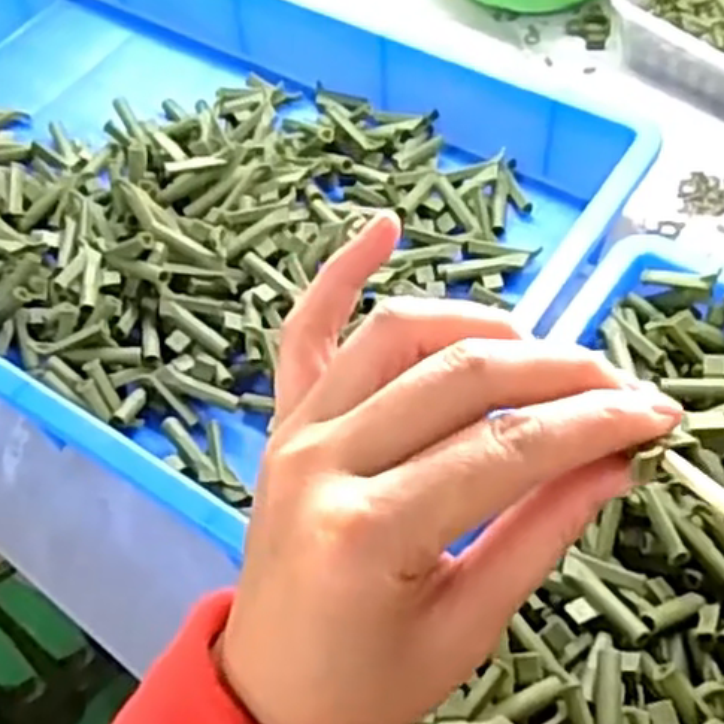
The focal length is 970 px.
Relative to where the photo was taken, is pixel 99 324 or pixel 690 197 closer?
pixel 99 324

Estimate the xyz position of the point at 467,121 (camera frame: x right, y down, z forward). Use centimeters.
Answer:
(7.7, -17.4, 69.5)

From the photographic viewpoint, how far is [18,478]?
1.928 ft

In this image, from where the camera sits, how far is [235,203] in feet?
2.10

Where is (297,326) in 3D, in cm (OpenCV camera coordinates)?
(-1.8, -1.0, 27.9)

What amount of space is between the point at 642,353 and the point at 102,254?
0.34 meters

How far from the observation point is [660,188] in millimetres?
683

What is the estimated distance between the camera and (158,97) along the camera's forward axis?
29.97 inches

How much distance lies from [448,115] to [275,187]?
14.5 centimetres

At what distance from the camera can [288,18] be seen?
2.433 ft

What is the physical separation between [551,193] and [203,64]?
314 millimetres

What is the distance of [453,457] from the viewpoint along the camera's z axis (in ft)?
0.74

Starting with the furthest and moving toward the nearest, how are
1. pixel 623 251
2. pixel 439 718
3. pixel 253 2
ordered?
pixel 253 2 → pixel 623 251 → pixel 439 718

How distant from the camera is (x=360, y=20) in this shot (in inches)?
32.44

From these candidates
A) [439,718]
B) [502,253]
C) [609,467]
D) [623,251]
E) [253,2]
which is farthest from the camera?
[253,2]

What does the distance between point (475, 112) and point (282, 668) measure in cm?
52.2

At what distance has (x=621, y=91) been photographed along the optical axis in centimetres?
73.8

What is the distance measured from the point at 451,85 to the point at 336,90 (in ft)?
0.34

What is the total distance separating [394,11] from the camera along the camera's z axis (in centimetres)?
82.3

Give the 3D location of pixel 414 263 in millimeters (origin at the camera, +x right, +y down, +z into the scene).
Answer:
(34, -64, 626)

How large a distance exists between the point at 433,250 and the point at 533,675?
29.0 cm

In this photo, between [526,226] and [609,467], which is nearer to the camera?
[609,467]

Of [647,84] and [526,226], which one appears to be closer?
[526,226]
